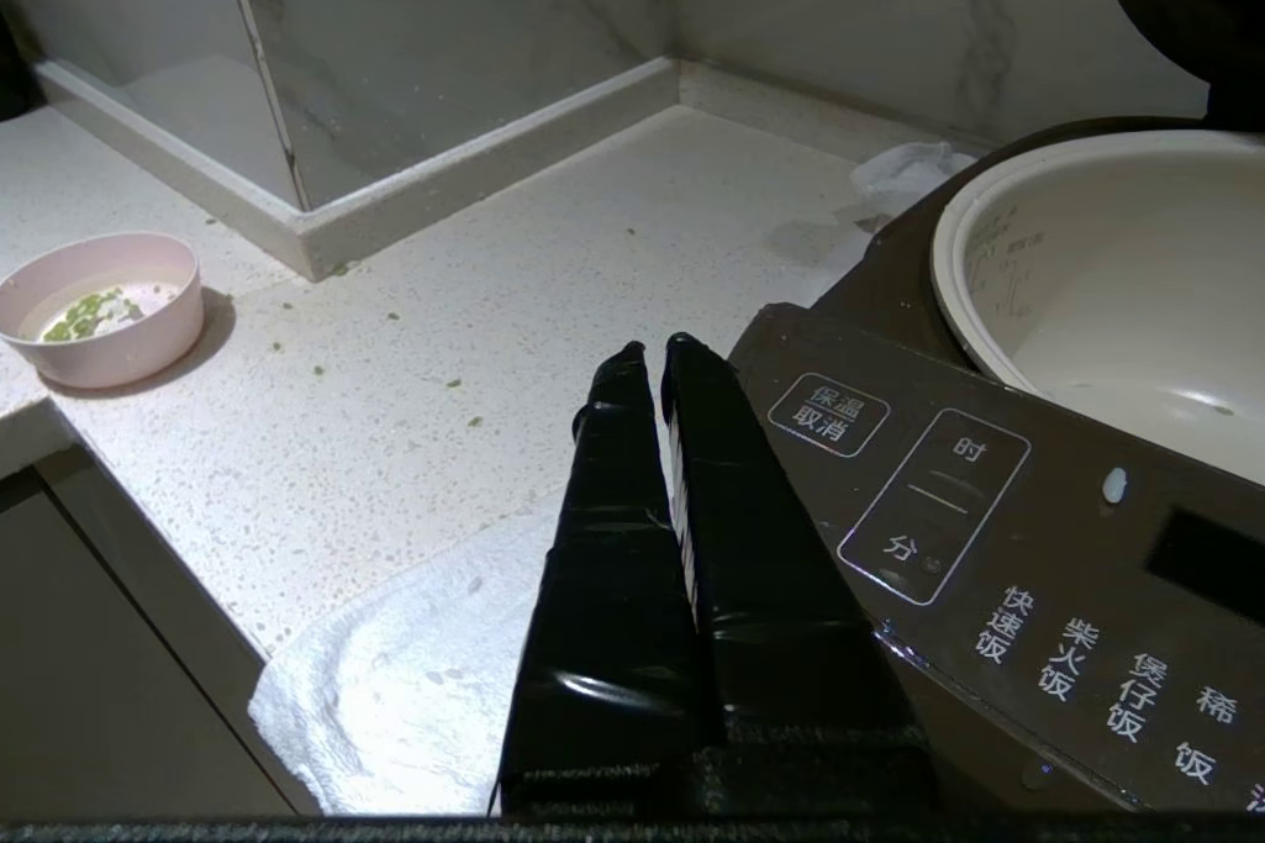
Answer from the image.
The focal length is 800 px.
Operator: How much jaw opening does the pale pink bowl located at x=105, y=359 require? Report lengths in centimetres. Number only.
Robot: 12
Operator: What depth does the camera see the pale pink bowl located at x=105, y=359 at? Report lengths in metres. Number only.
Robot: 0.47
